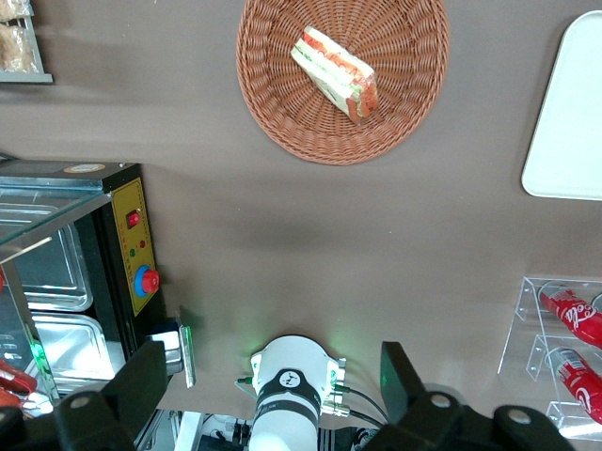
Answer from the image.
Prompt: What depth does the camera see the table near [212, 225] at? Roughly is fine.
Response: I'd say 68 cm.

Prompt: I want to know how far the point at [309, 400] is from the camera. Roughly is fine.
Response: Approximately 63 cm.

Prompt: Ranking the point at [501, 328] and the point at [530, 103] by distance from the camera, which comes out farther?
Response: The more distant is the point at [501, 328].

